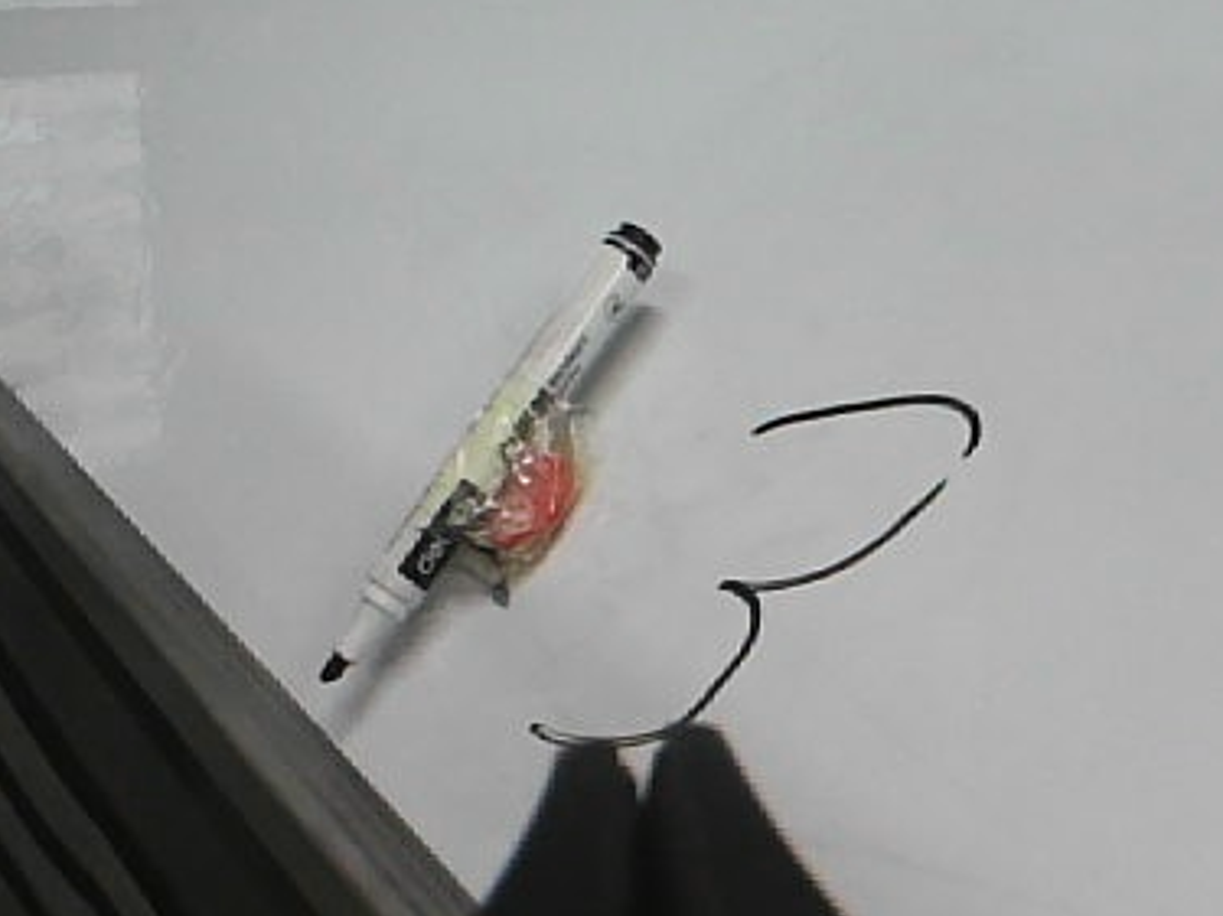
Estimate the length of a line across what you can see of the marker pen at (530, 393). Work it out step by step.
True span ≈ 14.0 cm
Edges: (326, 679), (647, 231)
Span in the image = √((647 − 326)² + (679 − 231)²) = 551 px
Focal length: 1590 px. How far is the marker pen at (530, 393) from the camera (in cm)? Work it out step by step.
Distance from the camera = focal length × true span ÷ span in the image = 1590 × 14.0 ÷ 551 = 40.4 cm
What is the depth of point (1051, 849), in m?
0.297
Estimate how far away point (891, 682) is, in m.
0.332
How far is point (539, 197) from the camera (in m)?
0.486
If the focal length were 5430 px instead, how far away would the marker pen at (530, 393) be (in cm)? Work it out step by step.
Distance from the camera = focal length × true span ÷ span in the image = 5430 × 14.0 ÷ 551 = 138.0 cm
